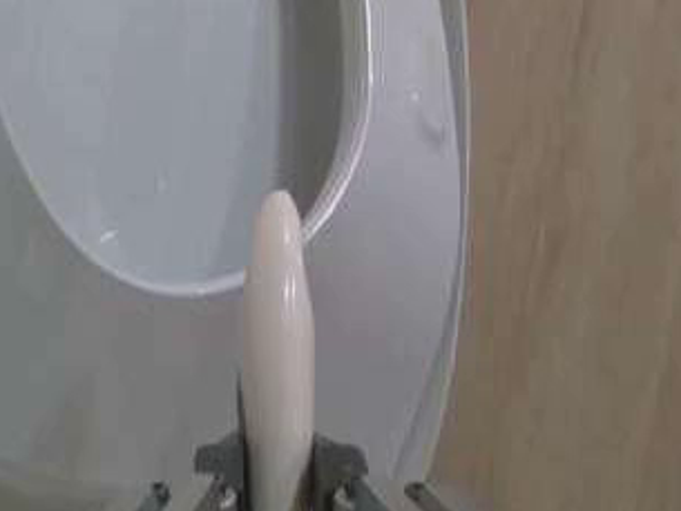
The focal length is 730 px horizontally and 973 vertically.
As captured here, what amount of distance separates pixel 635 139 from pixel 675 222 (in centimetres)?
7.3

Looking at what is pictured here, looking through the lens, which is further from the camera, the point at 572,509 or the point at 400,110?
the point at 572,509

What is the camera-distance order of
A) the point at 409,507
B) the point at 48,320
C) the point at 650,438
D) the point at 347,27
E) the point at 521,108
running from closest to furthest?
the point at 409,507 → the point at 48,320 → the point at 347,27 → the point at 650,438 → the point at 521,108

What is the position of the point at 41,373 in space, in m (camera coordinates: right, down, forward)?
(-0.105, 0.031, 0.240)

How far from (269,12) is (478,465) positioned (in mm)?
421

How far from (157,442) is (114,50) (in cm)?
14.2

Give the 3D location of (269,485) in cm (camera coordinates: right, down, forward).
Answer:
(-2.0, 4.6, 19.5)

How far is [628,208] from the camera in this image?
26.47 inches

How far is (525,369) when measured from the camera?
2.260ft

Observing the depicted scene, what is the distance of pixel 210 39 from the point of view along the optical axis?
0.371 metres

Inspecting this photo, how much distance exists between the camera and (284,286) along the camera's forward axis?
7.88 inches

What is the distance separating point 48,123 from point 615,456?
501 mm

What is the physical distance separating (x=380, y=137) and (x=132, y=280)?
0.148m

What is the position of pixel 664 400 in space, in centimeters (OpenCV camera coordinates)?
(25.2, 8.6, 61.0)

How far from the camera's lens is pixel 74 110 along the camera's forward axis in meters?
0.310

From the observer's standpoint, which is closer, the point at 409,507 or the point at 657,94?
the point at 409,507

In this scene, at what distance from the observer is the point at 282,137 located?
0.382 metres

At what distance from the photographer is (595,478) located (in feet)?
2.053

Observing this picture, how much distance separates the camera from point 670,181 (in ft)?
2.153

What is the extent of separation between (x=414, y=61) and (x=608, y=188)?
36.2cm

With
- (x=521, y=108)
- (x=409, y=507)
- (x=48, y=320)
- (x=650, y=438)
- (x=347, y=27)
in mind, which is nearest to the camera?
(x=409, y=507)

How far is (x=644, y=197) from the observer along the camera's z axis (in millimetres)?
665

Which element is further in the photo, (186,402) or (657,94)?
(657,94)
